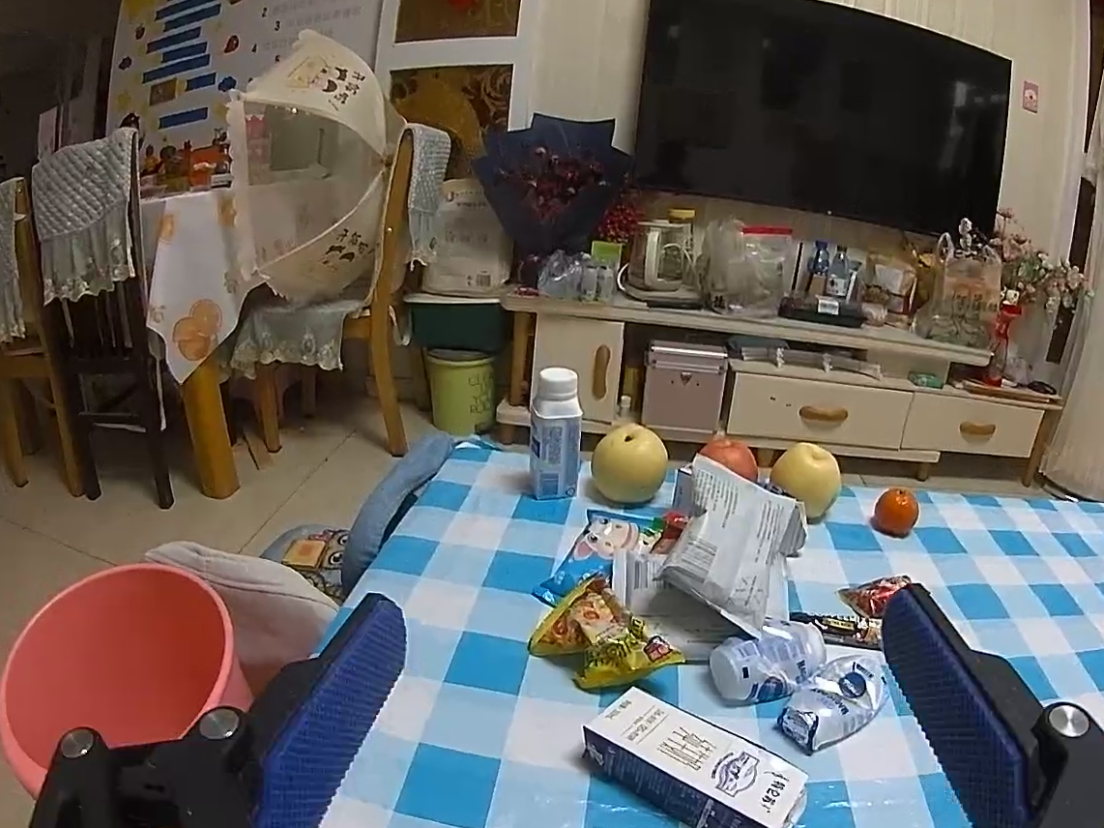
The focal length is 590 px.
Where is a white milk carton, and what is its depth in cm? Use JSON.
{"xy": [695, 771], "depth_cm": 29.8}
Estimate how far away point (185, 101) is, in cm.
154.6
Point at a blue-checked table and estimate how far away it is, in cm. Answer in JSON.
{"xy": [1085, 572], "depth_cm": 55.6}
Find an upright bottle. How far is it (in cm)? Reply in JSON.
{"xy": [553, 446], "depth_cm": 60.6}
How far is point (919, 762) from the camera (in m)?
0.336
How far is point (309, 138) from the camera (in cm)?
146.4
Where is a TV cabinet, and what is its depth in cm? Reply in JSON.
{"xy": [747, 377], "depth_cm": 161.8}
